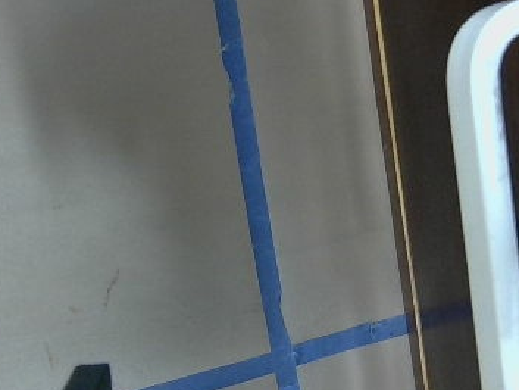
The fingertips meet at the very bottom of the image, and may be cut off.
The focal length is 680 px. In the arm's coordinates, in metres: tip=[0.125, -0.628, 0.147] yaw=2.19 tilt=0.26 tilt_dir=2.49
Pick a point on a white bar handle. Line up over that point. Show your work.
White bar handle: at (474, 68)
Going straight down, the gripper lands at: (213, 248)
Gap right in the image: about 0.035 m
Gap up in the image: about 0.071 m
Image right, in the arm's axes = (cos(yaw), sin(yaw)) = (cos(2.19), sin(2.19)) = (-0.580, 0.814)
Image up, in the arm's axes = (-sin(yaw), cos(yaw)) = (-0.814, -0.580)
Move = gap right * image right + gap up * image up = 0.035 * (-0.580, 0.814) + 0.071 * (-0.814, -0.580) = (-0.078, -0.013) m
Target = tip + move = (0.125, -0.628) + (-0.078, -0.013) = (0.047, -0.641) m
Length of the move = sqrt((-0.078)^2 + (-0.013)^2) = 0.079 m
Already lined up (within 0.02 m)? 0.079 >= 0.02, so no
